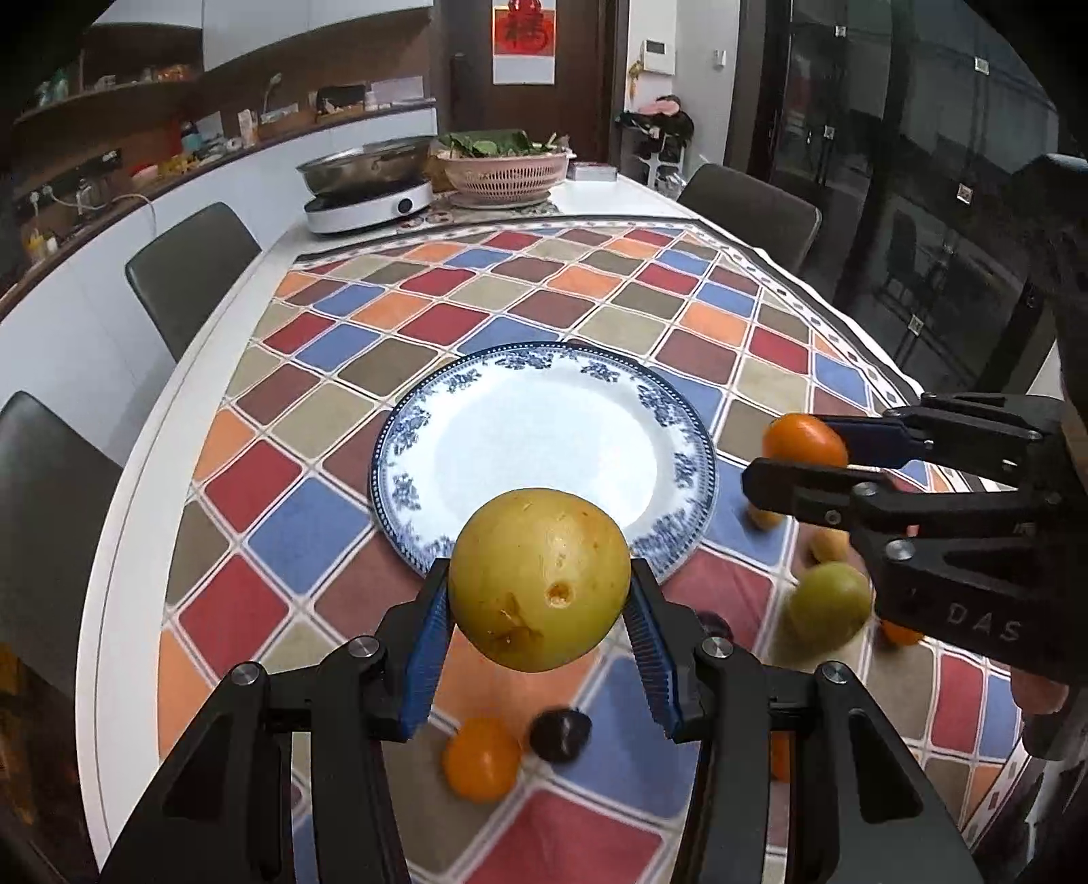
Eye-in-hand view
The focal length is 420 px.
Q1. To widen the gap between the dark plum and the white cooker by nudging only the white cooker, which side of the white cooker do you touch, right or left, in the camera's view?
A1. right

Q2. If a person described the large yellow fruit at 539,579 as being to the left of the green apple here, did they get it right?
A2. yes

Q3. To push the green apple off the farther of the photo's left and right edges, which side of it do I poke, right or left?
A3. right

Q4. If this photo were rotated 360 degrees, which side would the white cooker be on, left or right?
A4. left

